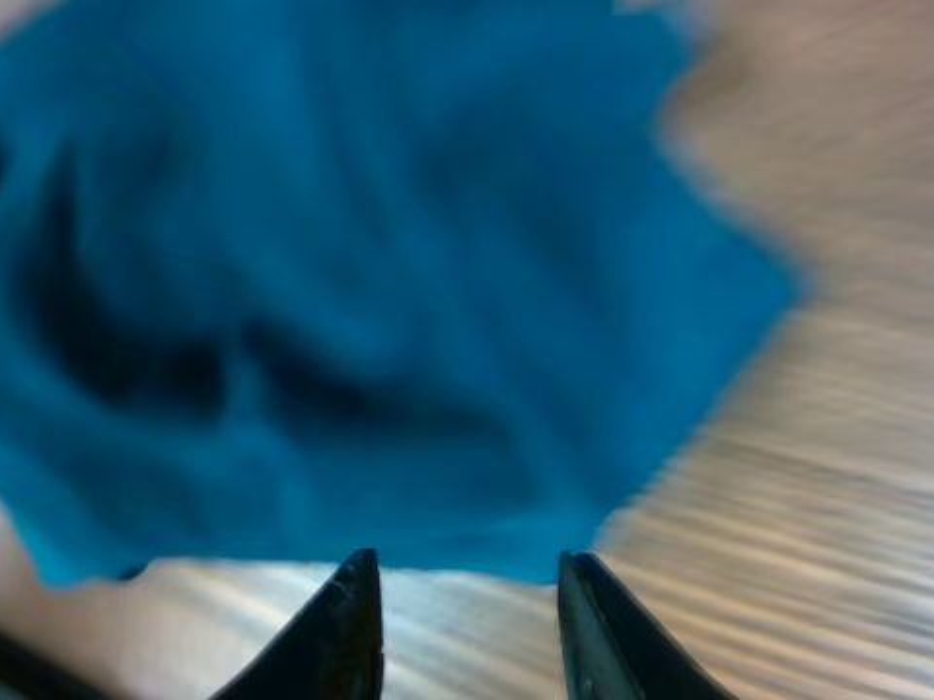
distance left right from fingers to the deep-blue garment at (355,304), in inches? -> 1.5 in to the left
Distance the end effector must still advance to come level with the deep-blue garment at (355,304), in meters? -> 0.098 m
